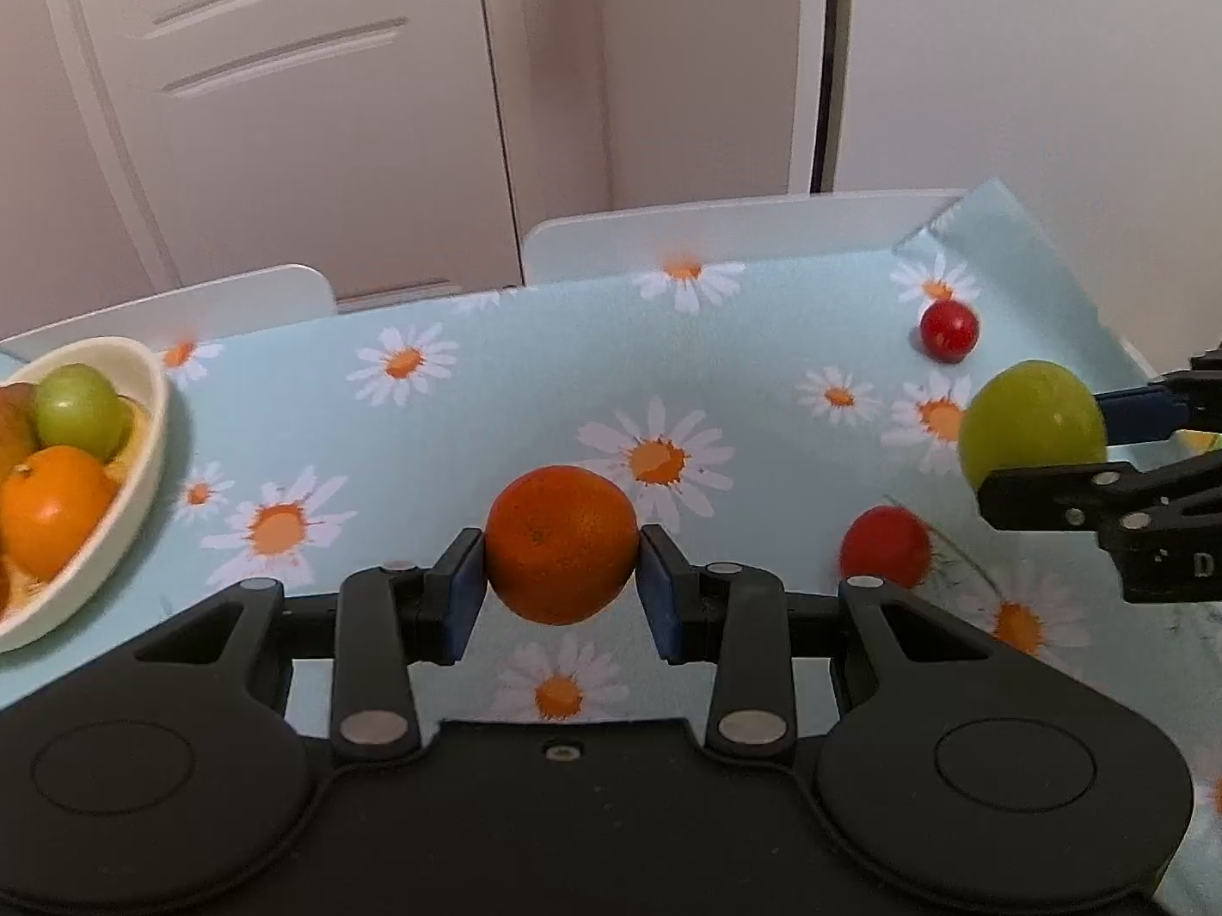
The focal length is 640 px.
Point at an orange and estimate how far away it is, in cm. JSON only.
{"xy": [560, 543], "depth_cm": 12.7}
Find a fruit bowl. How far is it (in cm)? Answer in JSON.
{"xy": [134, 489], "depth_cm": 21.3}
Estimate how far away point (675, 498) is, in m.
0.237
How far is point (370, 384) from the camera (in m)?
0.296
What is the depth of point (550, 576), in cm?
12.7
